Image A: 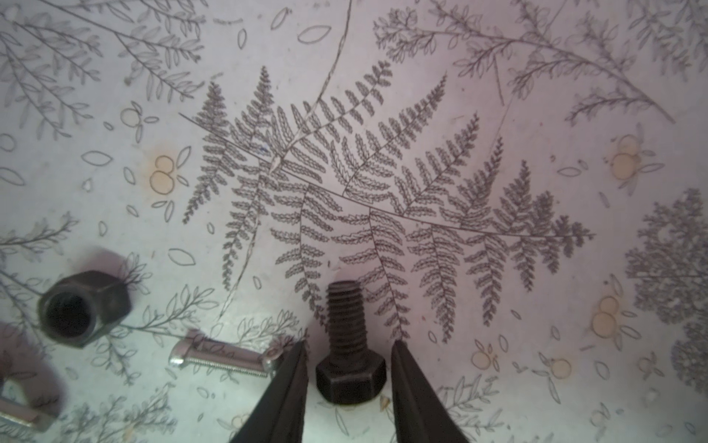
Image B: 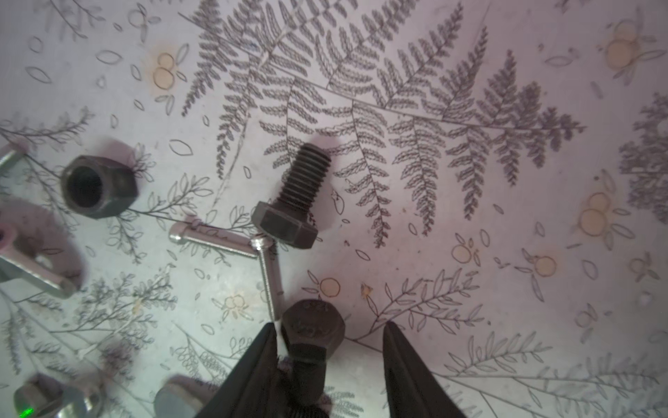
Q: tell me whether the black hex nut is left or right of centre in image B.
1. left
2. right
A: 1.
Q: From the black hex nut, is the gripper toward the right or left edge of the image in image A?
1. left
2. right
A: 2.
